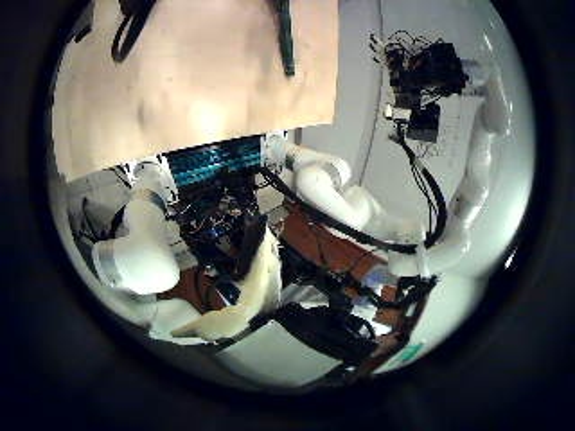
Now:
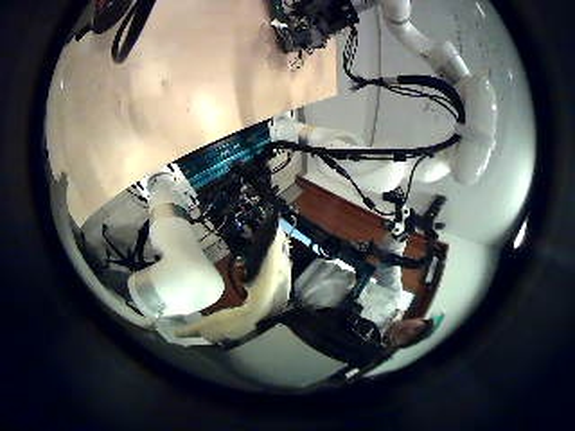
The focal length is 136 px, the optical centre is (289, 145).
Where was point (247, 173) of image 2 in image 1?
[231, 183]
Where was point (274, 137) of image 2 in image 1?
[263, 153]
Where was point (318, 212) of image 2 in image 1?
[301, 236]
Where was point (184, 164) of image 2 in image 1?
[172, 159]
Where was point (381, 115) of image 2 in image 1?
[375, 146]
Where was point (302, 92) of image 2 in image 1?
[298, 113]
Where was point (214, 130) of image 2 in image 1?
[207, 133]
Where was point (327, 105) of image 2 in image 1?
[324, 130]
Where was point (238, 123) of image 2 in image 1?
[230, 130]
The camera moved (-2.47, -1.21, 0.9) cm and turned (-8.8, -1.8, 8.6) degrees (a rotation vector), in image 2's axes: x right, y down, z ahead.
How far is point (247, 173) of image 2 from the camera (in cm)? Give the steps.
In image 1: (231, 183)
Lens distortion: small
With the camera's turn undone = (231, 183) rotated by (8.8, 1.8, -8.6) degrees = (242, 168)
Disparity in x = 242 - 247 = -5 px, too small to triangulate
Depth by eye ≈ 41.2 cm
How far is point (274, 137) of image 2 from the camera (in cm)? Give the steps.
In image 1: (263, 153)
Lens distortion: small
With the camera's turn undone = (263, 153) rotated by (8.8, 1.8, -8.6) degrees = (267, 136)
Disparity in x = 267 - 274 = -7 px, too small to triangulate
Depth by eye ≈ 51.6 cm
